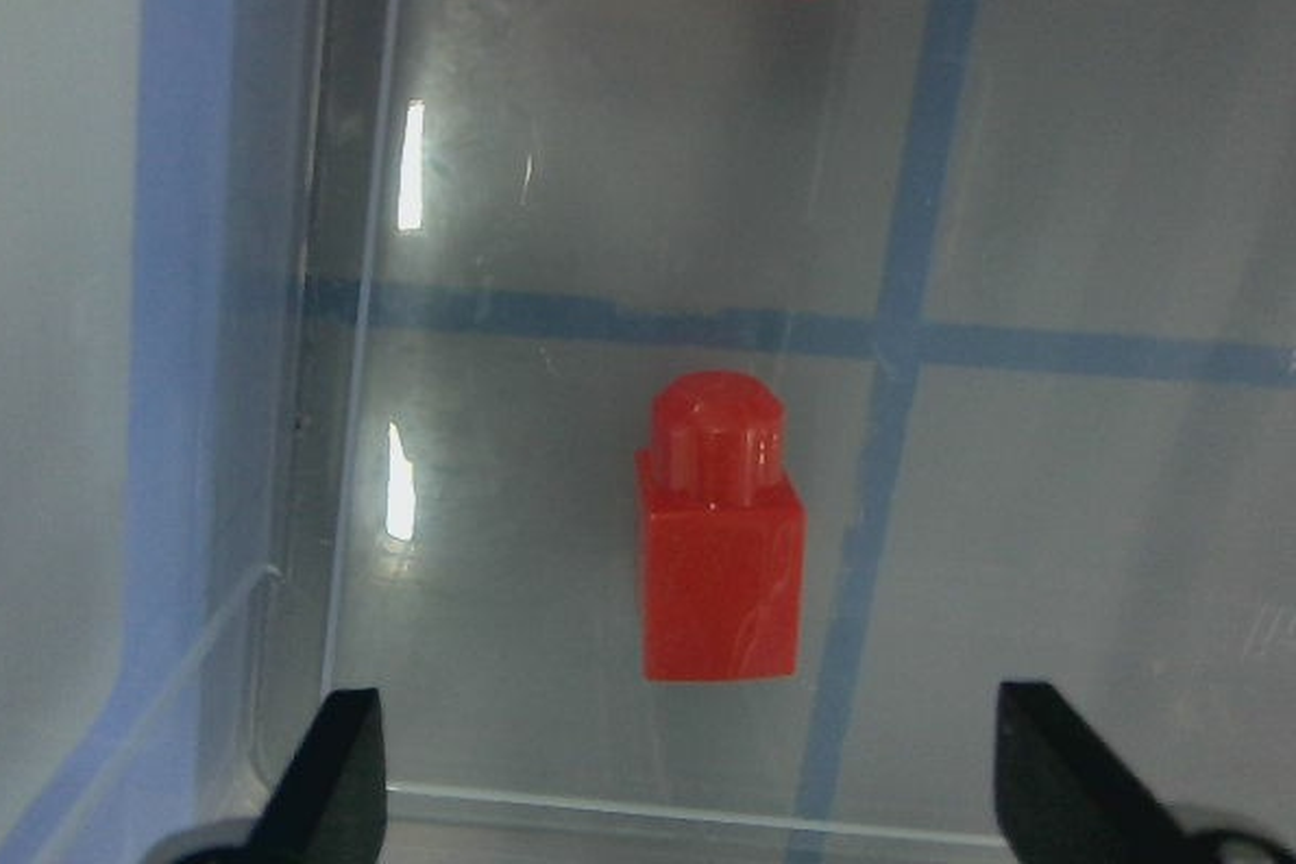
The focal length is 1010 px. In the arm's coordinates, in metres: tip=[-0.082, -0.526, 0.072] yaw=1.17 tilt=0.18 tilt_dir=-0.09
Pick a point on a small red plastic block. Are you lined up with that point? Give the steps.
Small red plastic block: pixel (719, 562)
Spot straight below the gripper: (659, 590)
Gap right in the image: about 0.012 m
Gap up in the image: about 0.006 m
Image right, in the arm's axes = (cos(yaw), sin(yaw)) = (cos(1.17), sin(1.17)) = (0.390, 0.921)
Image up, in the arm's axes = (-sin(yaw), cos(yaw)) = (-0.921, 0.390)
Move = gap right * image right + gap up * image up = 0.012 * (0.390, 0.921) + 0.006 * (-0.921, 0.390) = (-0.001, 0.013) m
Goal = tip + move = (-0.082, -0.526) + (-0.001, 0.013) = (-0.083, -0.513) m
Distance to move = sqrt((-0.001)^2 + 0.013^2) = 0.013 m
Lined up (within 0.02 m)? 0.013 < 0.02, so yes
